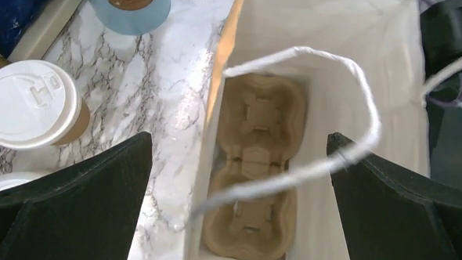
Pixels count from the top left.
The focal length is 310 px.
Question: From the camera's view, can you rule out the cup carrier being to the left of the takeout coffee?
Answer: Yes.

Question: If the takeout coffee drifted to the right in the image and the cup carrier didn't move, would the two get closer horizontally?
Answer: Yes.

